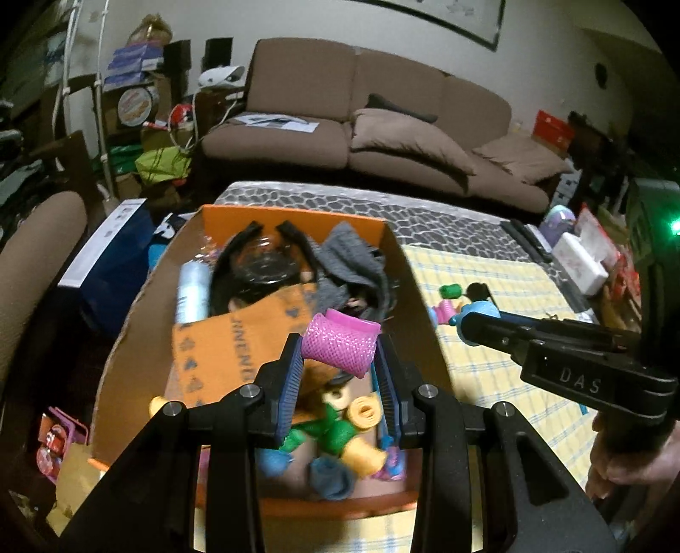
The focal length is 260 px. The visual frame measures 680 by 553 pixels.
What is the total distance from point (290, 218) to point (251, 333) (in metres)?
0.152

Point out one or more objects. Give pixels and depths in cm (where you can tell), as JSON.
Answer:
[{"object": "pink mesh hair roller", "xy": [340, 340]}, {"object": "orange cardboard box", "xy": [293, 221], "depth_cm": 30.7}, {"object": "tissue box", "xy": [580, 262]}, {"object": "orange sock", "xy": [238, 345], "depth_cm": 19.7}]

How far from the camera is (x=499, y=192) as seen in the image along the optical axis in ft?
3.542

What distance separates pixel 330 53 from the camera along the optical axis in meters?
1.114

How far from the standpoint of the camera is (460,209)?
2.092 feet

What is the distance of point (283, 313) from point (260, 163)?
89.8 centimetres

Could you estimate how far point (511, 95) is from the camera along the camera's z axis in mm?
1355

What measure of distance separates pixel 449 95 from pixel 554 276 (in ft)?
4.562

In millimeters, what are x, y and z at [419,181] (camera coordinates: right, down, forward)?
(333, -380, 989)

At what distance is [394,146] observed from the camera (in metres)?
0.901

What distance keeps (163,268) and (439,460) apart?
254mm

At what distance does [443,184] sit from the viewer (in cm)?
100.3

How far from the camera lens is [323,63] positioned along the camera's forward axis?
114.0cm

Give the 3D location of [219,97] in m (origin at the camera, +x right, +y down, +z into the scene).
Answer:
(-0.508, -0.755, 0.851)

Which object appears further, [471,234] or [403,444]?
[471,234]

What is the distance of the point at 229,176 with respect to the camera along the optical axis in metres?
0.972

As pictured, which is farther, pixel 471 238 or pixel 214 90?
pixel 214 90
